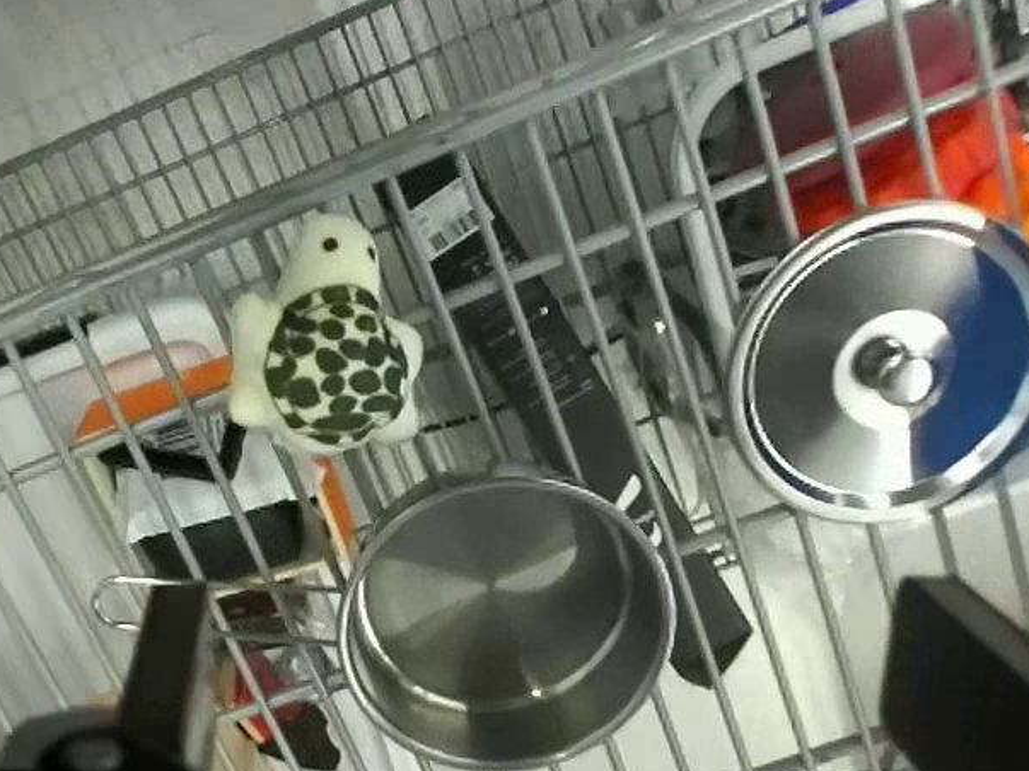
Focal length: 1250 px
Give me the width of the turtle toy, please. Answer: 55 mm
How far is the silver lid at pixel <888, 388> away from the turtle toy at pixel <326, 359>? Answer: 181 mm
